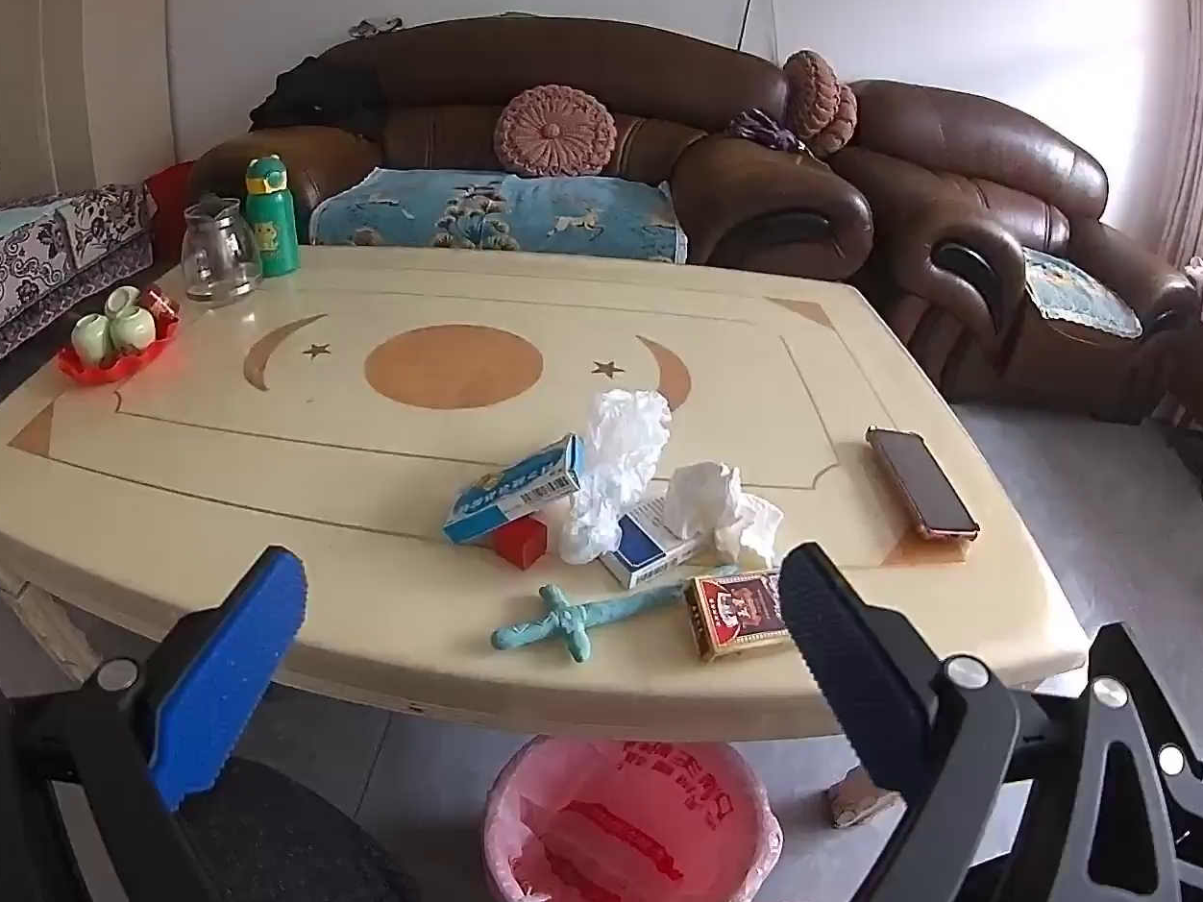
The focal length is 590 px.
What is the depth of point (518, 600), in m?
0.412
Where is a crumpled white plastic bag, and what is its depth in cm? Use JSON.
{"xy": [615, 467], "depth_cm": 43.8}
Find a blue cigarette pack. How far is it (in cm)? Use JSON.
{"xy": [649, 553], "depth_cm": 42.7}
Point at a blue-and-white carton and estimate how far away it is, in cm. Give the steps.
Location: (514, 491)
Opposite edges: (442, 529), (582, 457)
Span in the image = sqrt((582 - 442)^2 + (529 - 457)^2) = 157 px
True span ≈ 12.1 cm
Distance = focal length * true span / span in the image = 590 * 12.1 / 157 = 45.5 cm
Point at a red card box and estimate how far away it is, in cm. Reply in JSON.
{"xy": [735, 616], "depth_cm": 36.8}
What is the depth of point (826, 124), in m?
1.671
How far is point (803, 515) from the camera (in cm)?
48.7
